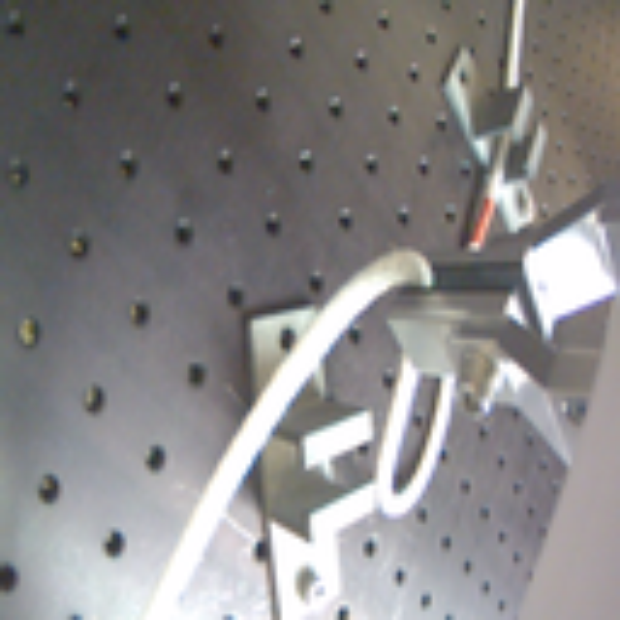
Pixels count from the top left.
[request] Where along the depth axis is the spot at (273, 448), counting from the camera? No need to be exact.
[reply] Approx. 178 mm
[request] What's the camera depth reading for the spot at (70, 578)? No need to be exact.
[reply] Approx. 137 mm
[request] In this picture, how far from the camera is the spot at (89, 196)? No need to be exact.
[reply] Approx. 145 mm
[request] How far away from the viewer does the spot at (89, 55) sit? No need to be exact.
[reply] Approx. 144 mm
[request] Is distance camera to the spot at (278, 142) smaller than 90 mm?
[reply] No
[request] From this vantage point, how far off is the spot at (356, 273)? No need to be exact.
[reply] Approx. 208 mm
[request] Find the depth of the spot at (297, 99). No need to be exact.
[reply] Approx. 193 mm
